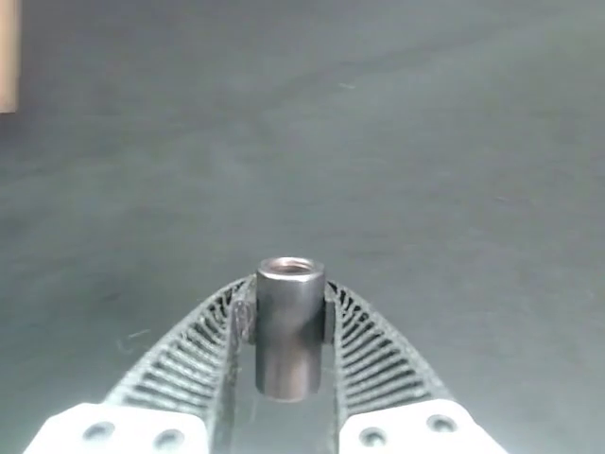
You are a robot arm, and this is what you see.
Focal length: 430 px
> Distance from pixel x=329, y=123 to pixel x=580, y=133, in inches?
About 6.7 inches
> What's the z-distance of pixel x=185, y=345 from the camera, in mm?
About 97 millimeters
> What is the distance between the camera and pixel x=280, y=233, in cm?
About 24.1 centimeters
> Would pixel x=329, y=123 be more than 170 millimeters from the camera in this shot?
Yep
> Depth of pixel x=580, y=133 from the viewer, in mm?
About 287 millimeters
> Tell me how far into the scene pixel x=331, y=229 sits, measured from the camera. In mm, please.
About 245 millimeters
